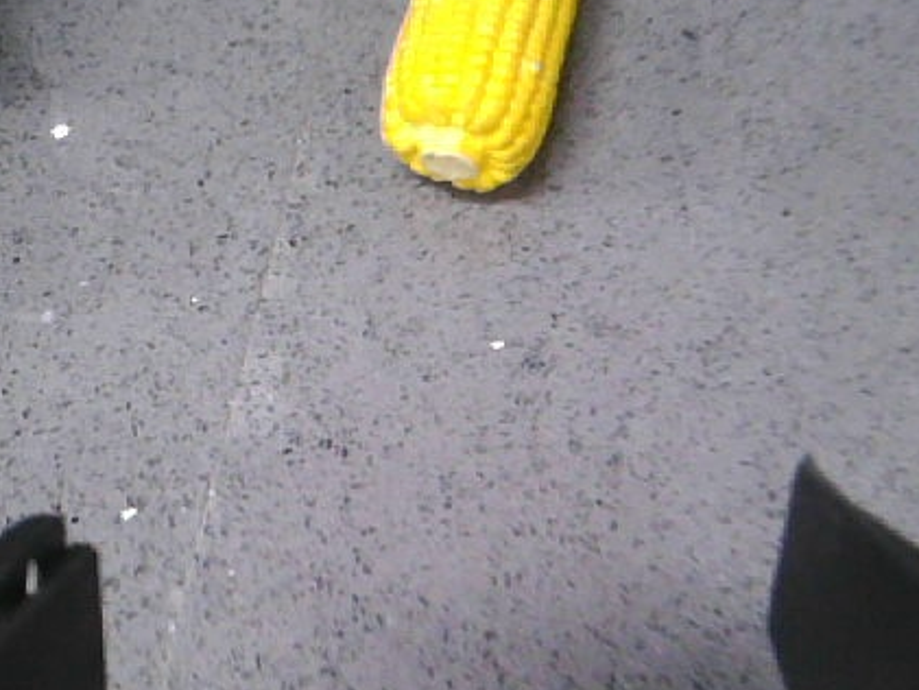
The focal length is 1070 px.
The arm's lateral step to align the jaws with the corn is 1.8 cm to the right.
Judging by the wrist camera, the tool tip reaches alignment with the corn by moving up.
